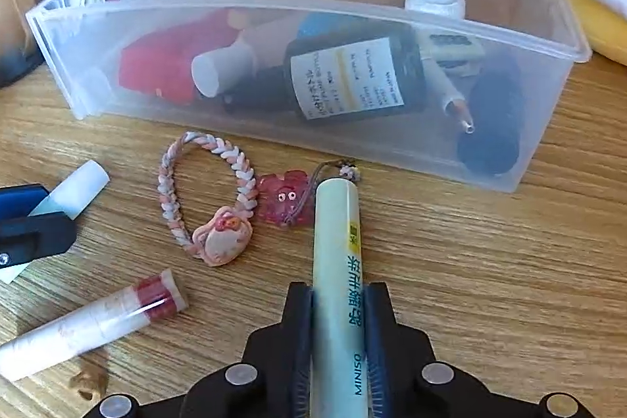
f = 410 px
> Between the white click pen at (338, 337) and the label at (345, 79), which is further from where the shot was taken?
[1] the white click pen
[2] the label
[2] the label
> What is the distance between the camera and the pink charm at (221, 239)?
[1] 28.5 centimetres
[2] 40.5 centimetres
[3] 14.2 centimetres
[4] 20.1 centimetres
[3] 14.2 centimetres
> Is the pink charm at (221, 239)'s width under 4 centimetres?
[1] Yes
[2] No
[1] Yes
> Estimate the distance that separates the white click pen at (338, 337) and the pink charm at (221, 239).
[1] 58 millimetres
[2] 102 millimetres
[1] 58 millimetres
